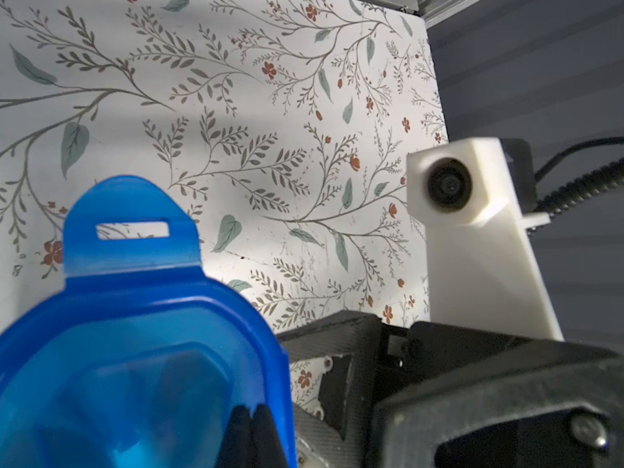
Could you estimate how far pixel [17, 215] is from the camera, in cm? Answer in a sentence.
Answer: In this image, the depth of pixel [17, 215] is roughly 17.6 centimetres.
Tell me the distance from the camera to pixel [315, 263]. [cm] Answer in a sentence.
Answer: In this image, the depth of pixel [315, 263] is roughly 34.0 centimetres.
Of pixel [501, 401] and pixel [613, 321], is the latter farther from the camera?
Answer: Yes
Between pixel [501, 305] and pixel [41, 247], how much farther out is the latter, in cm? Answer in a sentence.
Answer: With pixel [501, 305] set to zero depth, pixel [41, 247] sits at 3.4 centimetres.
